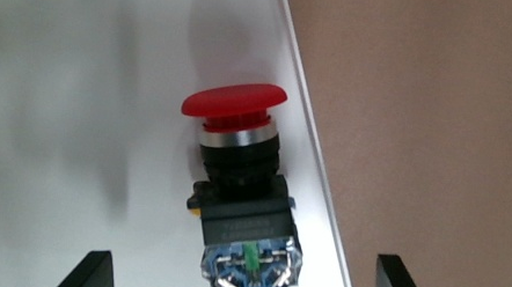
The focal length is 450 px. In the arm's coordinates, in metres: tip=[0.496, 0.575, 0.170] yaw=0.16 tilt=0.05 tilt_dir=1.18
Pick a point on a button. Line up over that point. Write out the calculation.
Button: pixel (241, 193)
Spot straight below the gripper: (249, 265)
Offset right in the picture: about -0.003 m
Offset up in the picture: about 0.027 m
Picture right, in the arm's axes = (cos(yaw), sin(yaw)) = (cos(0.16), sin(0.16)) = (0.987, 0.159)
Picture up, in the arm's axes = (-sin(yaw), cos(yaw)) = (-0.159, 0.987)
Move = offset right * picture right + offset up * picture up = -0.003 * (0.987, 0.159) + 0.027 * (-0.159, 0.987) = (-0.007, 0.026) m
New position = tip + move = (0.496, 0.575) + (-0.007, 0.026) = (0.489, 0.601) m
Length of the move = sqrt((-0.007)^2 + 0.026^2) = 0.027 m
Lined up to begin with (within 0.02 m)? 0.027 >= 0.02, so no
